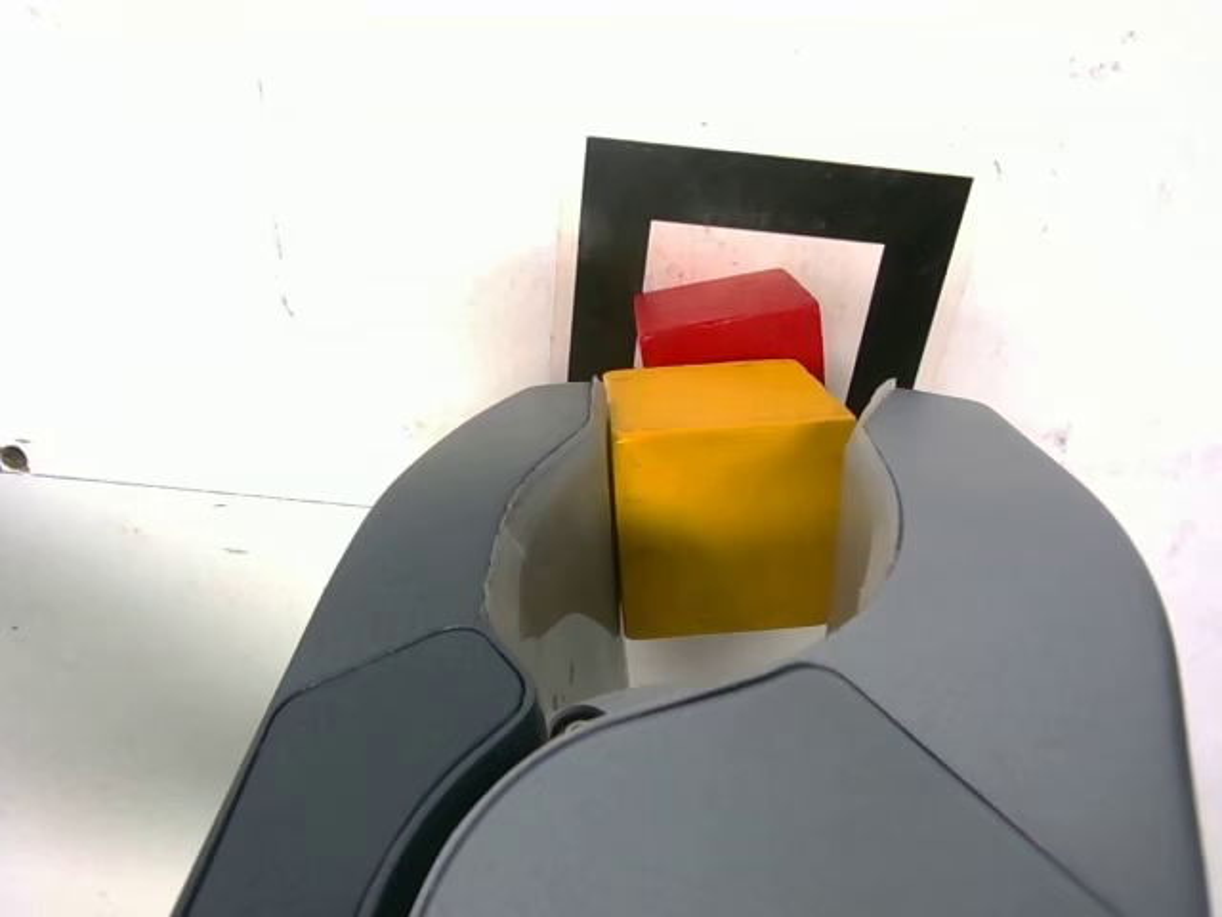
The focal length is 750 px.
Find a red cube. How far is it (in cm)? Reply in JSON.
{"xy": [730, 319], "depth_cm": 16.2}
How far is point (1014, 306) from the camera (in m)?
0.199
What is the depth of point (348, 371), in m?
0.208
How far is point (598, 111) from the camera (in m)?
0.179
